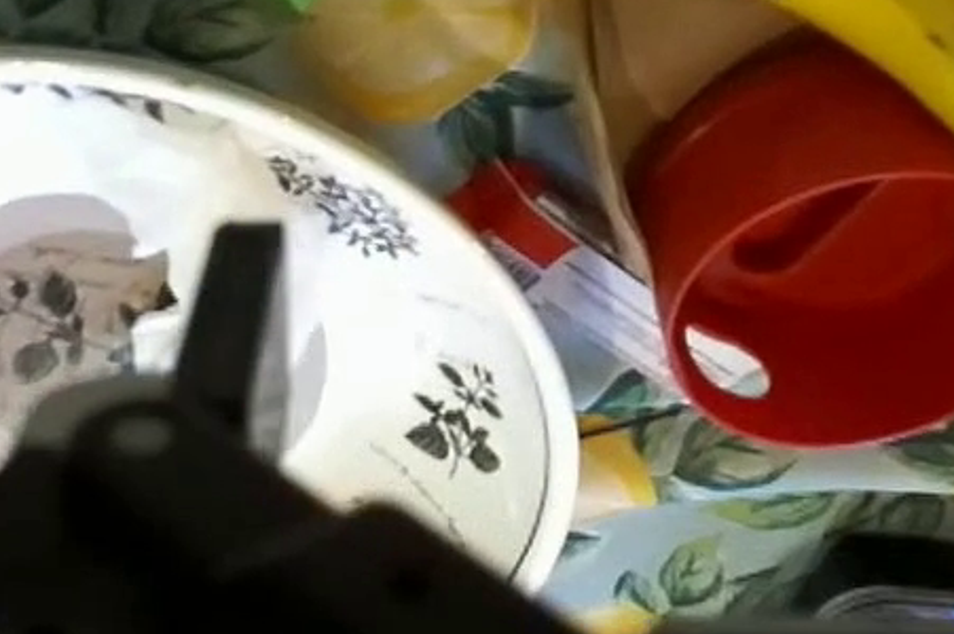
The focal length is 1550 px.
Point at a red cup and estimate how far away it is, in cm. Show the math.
Position in the image: (832, 277)
Endpoints: (705, 94), (932, 423)
Size in pixels = √((932 - 705)² + (423 - 94)²) = 400 px
True size ≈ 13.3 cm
Depth = focal length · true size / size in pixels = 1550 · 13.3 / 400 = 51.5 cm
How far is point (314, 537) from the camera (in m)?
0.096
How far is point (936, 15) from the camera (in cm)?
43.2
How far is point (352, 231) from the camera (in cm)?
51.5
